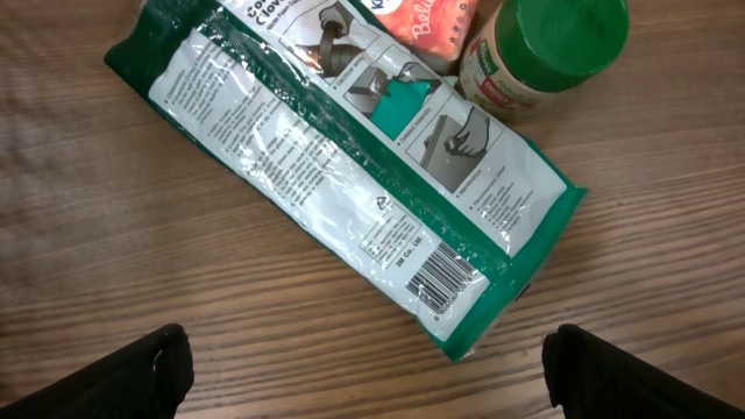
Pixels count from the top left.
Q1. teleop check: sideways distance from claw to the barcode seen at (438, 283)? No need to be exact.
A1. It comes to 4 cm to the right.

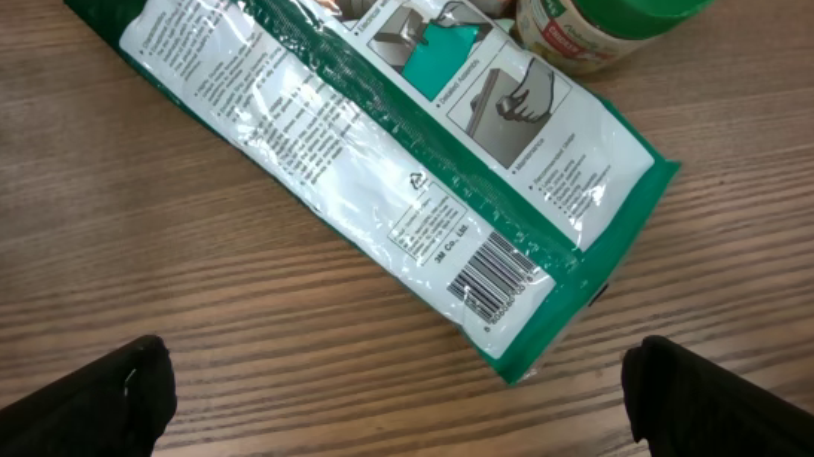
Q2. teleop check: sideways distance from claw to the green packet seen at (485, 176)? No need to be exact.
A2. It comes to 4 cm to the right.

